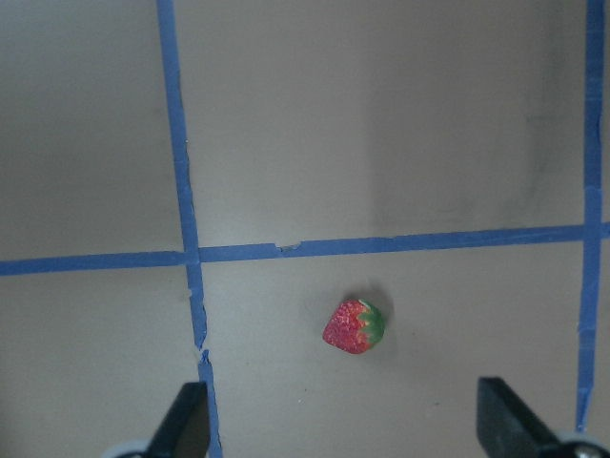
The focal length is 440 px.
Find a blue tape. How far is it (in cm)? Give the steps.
Position in the image: (500, 238)
Opposite edges: (200, 255), (582, 233)
Size in pixels = √((582 − 200)² + (255 − 233)²) = 383 px
Actual size ≈ 23.2 cm
Distance from the camera = focal length × actual size ÷ size in pixels = 440 × 23.2 ÷ 383 = 26.7 cm
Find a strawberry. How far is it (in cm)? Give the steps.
Position in the image: (355, 328)
Opposite edges: (332, 315), (380, 339)
Size in pixels = √((380 − 332)² + (339 − 315)²) = 54 px
Actual size ≈ 3.1 cm
Distance from the camera = focal length × actual size ÷ size in pixels = 440 × 3.1 ÷ 54 = 25.3 cm
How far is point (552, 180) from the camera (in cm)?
25.7
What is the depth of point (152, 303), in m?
0.289
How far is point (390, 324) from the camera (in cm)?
28.0
